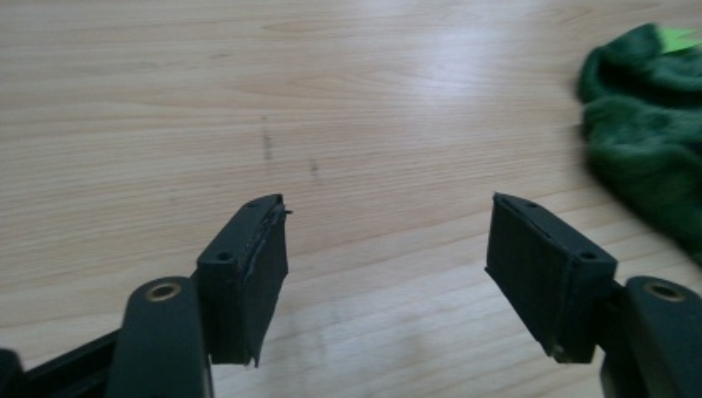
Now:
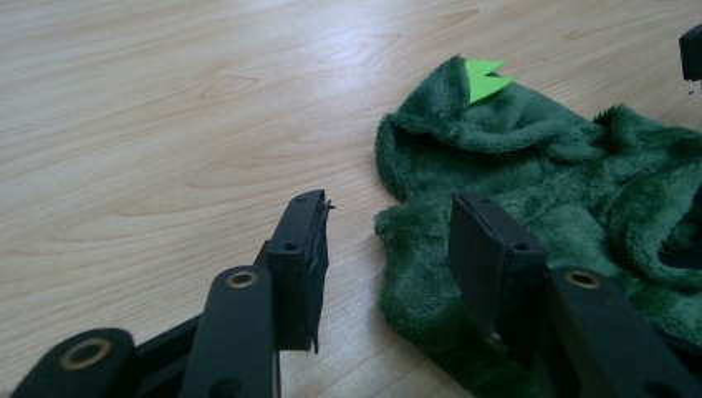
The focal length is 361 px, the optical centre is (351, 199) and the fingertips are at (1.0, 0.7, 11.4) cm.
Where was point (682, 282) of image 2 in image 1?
out of view
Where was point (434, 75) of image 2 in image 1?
[632, 32]
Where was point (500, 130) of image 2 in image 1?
[687, 74]
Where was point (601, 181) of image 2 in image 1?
out of view
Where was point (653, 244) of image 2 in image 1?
out of view
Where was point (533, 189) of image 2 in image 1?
out of view
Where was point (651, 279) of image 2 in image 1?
out of view
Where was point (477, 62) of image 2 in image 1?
[671, 29]
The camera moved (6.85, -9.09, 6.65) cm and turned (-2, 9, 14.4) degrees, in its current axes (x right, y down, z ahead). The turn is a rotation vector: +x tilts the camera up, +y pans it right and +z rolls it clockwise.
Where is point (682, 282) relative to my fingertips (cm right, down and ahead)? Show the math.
Same point in image 1: out of view, so can't triangulate
Depth ~ 12.4 cm
Right of the camera = (x - centre x) * depth / focal length = (682 - 351) * 12.4 / 361 = 11.4 cm
Down from the camera = (y - centre y) * depth / focal length = (282 - 199) * 12.4 / 361 = 2.9 cm
Offset = (right, down, depth) - fingertips = (11.4, 2.9, 12.4) - (1.0, 0.7, 11.4) = (10.4, 2.2, 1.0) cm
Between the fingers? no
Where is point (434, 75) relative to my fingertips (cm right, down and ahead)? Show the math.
Same point in image 1: (632, 32)
Lens distortion: small
Without the rotation = (632, 32) rotated by (2, -9, -14.4) degrees = (509, -21)
Disparity in y = -21 - 75 = -96 px
Pixels from centre = -21 - 199 = -220 px
Depth = (focal length * move down - pixels from centre * move ahead) / disparity = (361 * (-9.09) - (-220) * 6.65) / (-96) = (-3281.49 - (-1463)) / (-96) = -1818.49 / (-96) = 18.9 cm
Right of the camera = (x - centre x) * depth / focal length = (434 - 351) * 18.9 / 361 = 4.3 cm
Down from the camera = (y - centre y) * depth / focal length = (75 - 199) * 18.9 / 361 = -6.5 cm
Offset = (right, down, depth) - fingertips = (4.3, -6.5, 18.9) - (1.0, 0.7, 11.4) = (3.3, -7.2, 7.5) cm
Between the fingers? no
